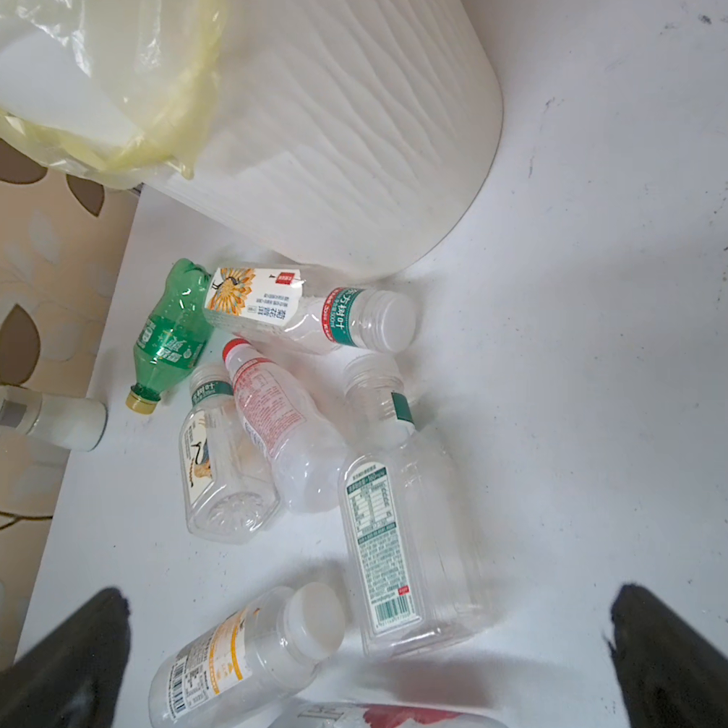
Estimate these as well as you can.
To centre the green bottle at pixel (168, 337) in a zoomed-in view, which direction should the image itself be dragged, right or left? right
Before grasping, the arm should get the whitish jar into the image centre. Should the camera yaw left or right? left
